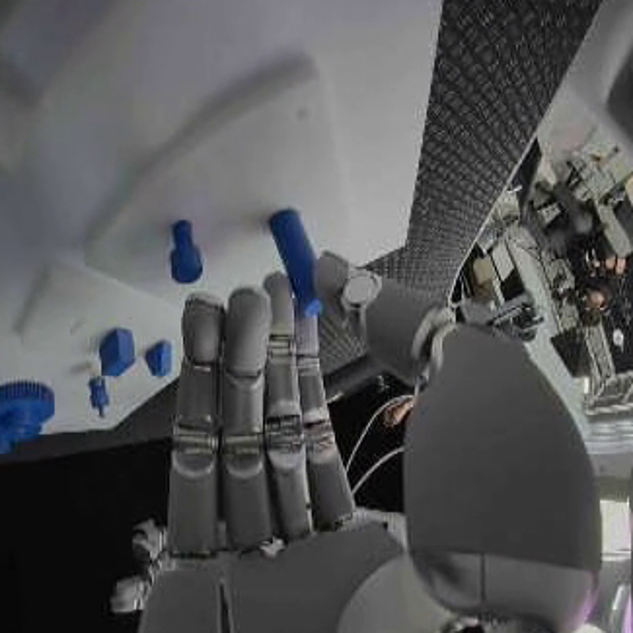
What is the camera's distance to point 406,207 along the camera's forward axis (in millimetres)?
177

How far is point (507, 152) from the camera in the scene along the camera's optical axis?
154mm

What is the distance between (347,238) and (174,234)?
115 millimetres

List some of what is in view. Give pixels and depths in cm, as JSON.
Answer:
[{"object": "blue peg", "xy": [295, 258], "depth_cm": 12.0}]

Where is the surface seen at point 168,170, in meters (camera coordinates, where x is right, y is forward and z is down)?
(-0.055, 0.085, -0.044)

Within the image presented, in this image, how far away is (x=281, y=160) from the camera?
106 mm

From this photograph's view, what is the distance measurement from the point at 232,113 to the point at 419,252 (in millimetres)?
223

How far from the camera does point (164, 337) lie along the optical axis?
0.566 ft

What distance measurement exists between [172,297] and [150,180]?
71 mm

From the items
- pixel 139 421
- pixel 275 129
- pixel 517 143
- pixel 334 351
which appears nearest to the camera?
pixel 275 129

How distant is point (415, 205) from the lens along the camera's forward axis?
0.608ft

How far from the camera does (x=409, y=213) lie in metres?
0.185

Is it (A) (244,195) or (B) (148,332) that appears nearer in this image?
(A) (244,195)

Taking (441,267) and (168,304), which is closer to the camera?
(168,304)

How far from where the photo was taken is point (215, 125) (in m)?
0.082

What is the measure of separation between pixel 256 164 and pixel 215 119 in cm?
2.4

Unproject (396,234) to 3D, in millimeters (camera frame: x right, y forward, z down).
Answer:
(63, 204, -55)

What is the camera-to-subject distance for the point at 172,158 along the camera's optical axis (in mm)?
83
